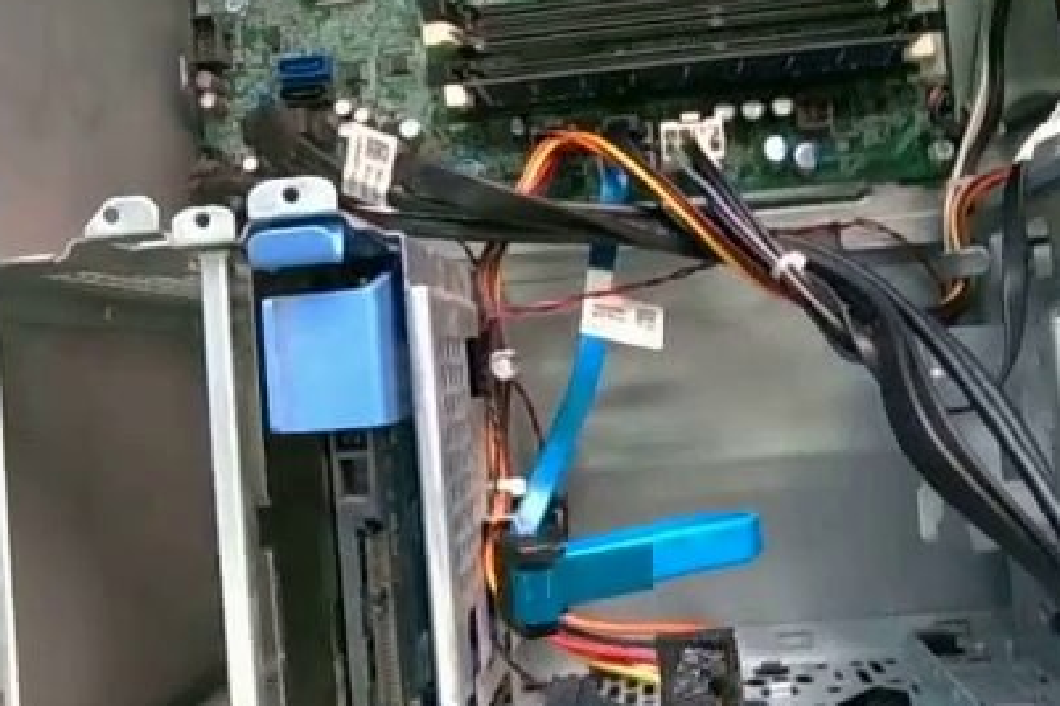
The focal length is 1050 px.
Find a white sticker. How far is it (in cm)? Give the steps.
Position in the image: (371, 149)
Endpoints: (359, 199), (373, 131)
Size in pixels = √((373 − 359)² + (199 − 131)²) = 69 px
Physical size ≈ 1.9 cm
Depth = focal length × physical size / size in pixels = 1050 × 1.9 / 69 = 28.9 cm
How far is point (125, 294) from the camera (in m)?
0.28
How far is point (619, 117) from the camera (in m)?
0.31
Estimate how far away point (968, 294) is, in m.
0.30
